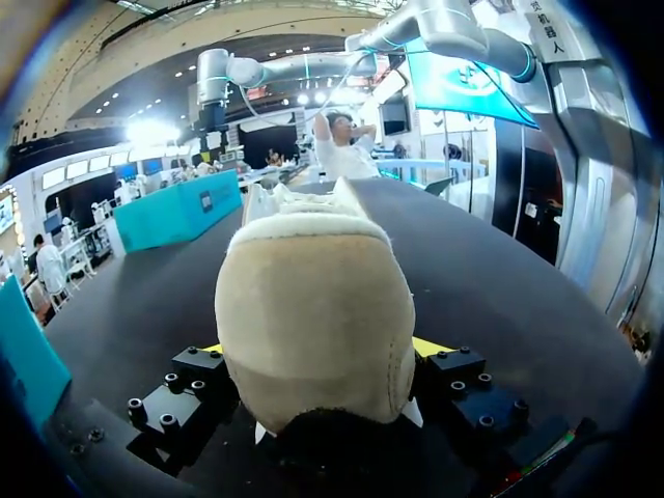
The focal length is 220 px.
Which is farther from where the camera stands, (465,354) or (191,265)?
(191,265)

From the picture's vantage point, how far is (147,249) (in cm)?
43.4

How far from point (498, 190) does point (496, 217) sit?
23.7 cm

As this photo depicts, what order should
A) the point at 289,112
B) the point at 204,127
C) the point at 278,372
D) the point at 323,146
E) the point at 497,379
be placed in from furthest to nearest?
the point at 289,112
the point at 323,146
the point at 204,127
the point at 497,379
the point at 278,372

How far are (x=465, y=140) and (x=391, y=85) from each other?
9.626 feet

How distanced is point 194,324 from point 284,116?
675.5cm

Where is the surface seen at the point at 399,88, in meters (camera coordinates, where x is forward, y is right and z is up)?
(4.100, 1.732, 4.101)

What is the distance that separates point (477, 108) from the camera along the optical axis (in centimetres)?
91.2

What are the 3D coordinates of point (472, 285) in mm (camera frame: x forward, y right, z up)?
(201, 155, -34)

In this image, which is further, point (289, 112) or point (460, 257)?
point (289, 112)

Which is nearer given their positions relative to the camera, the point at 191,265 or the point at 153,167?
the point at 191,265

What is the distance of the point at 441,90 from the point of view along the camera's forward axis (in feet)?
3.066

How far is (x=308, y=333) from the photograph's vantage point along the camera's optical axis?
0.165ft

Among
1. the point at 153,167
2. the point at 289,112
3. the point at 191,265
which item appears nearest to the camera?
the point at 191,265

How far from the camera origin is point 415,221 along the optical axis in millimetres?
401

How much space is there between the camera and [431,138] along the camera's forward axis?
3.586 metres

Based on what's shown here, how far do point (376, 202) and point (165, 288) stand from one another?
503mm

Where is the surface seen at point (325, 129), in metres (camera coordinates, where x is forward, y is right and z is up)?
(1.256, -0.031, 0.807)

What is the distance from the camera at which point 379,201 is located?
0.565 metres

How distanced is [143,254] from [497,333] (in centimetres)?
67.2

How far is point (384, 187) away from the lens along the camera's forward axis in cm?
76.1

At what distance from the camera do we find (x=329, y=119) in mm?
1287

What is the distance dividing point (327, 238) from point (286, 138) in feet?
20.110
